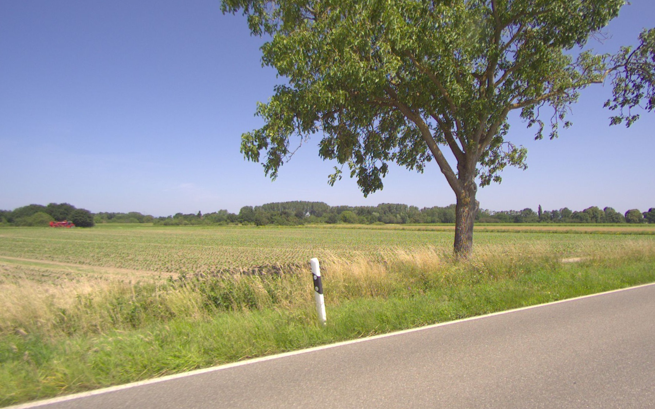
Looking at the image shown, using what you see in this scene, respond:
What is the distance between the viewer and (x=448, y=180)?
11.5 metres

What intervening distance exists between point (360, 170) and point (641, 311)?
25.5ft

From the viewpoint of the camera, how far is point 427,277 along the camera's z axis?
7994mm

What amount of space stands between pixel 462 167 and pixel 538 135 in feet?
14.3

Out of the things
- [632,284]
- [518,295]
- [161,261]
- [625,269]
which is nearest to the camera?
[518,295]

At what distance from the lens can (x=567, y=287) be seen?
784 cm

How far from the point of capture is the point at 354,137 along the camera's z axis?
37.9 feet

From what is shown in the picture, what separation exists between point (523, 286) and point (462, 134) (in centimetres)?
514

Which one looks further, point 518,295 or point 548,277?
point 548,277

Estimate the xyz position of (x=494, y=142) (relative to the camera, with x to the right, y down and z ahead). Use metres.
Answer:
(7.29, -2.58, 15.68)

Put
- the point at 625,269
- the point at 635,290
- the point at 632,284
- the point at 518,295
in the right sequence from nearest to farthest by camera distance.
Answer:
the point at 518,295
the point at 635,290
the point at 632,284
the point at 625,269

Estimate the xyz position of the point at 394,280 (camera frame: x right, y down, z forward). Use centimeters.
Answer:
(138, 150, 743)

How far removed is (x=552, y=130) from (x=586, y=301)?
26.3 ft

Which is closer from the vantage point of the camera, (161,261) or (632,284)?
(632,284)

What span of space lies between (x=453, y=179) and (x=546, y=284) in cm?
445

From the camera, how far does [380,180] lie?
1179 cm

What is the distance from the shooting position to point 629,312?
587 centimetres

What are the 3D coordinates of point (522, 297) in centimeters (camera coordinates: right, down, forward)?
(384, 176, 702)

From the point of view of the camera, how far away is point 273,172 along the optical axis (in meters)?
8.59

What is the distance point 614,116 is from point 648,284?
21.9 ft

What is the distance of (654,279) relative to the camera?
946 centimetres

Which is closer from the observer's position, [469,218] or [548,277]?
[548,277]

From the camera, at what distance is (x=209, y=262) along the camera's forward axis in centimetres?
1969
